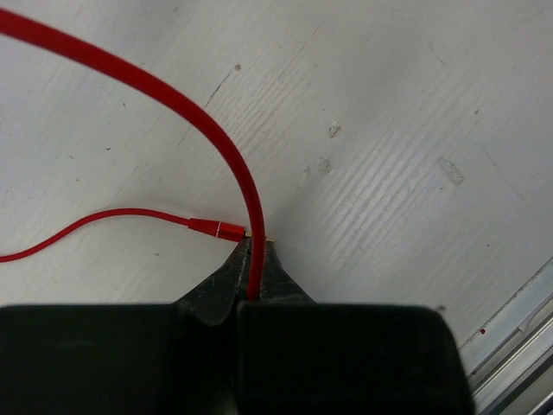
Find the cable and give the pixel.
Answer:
[220, 143]

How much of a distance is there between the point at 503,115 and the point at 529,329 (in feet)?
0.328

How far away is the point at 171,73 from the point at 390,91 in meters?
0.092

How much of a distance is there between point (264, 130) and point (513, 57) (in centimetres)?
10.3

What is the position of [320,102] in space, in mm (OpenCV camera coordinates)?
(21, -45, 141)

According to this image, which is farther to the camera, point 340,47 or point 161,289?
point 161,289

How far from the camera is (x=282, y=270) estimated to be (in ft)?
0.352

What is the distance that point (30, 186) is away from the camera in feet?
0.512

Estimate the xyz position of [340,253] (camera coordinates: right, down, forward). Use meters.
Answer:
(0.031, 0.019, 0.150)

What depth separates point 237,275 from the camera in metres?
0.101

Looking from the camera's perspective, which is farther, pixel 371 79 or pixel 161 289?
pixel 161 289

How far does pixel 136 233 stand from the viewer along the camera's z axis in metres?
0.156

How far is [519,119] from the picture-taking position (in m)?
0.137

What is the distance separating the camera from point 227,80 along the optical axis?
143mm

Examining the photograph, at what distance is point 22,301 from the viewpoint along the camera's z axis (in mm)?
165

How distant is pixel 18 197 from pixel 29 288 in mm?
45

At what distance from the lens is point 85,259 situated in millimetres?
160
